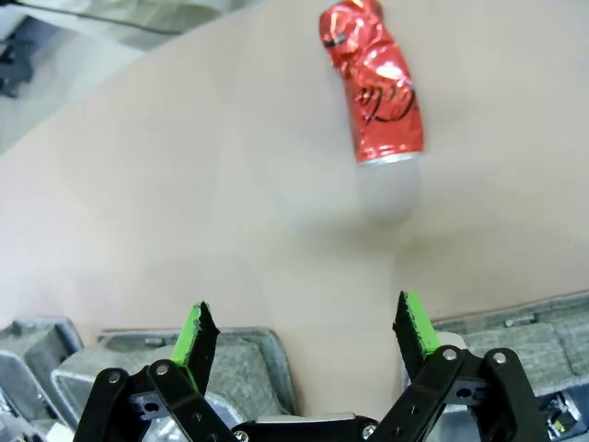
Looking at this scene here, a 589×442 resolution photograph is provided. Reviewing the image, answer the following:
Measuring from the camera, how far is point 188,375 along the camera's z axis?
0.10 meters

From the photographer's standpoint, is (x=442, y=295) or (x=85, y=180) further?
(x=85, y=180)

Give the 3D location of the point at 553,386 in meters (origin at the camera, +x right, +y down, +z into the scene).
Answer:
(0.167, 0.102, 0.151)

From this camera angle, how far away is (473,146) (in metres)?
0.23

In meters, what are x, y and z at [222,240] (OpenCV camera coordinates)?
(-0.070, 0.013, 0.315)

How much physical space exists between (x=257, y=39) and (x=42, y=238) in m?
0.43

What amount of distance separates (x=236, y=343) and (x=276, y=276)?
78 mm

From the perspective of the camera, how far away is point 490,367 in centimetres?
7.9

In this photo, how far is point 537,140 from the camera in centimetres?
21.6

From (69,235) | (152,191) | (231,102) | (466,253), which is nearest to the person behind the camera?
(466,253)

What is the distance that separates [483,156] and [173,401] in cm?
26.2

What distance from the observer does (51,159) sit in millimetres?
378

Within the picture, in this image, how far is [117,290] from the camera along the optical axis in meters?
0.38

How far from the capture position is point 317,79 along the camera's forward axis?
0.858ft

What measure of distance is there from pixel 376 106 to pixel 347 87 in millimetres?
27

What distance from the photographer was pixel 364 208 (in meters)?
0.27

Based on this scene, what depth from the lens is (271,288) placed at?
0.31 metres

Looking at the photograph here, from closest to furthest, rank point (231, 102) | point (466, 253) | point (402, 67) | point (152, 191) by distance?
point (402, 67) < point (466, 253) < point (231, 102) < point (152, 191)

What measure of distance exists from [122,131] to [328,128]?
0.23 m

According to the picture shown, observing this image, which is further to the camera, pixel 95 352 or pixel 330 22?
pixel 95 352

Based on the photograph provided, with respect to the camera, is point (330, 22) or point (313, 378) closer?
point (330, 22)

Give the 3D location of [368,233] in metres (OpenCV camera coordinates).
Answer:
(0.061, 0.005, 0.273)
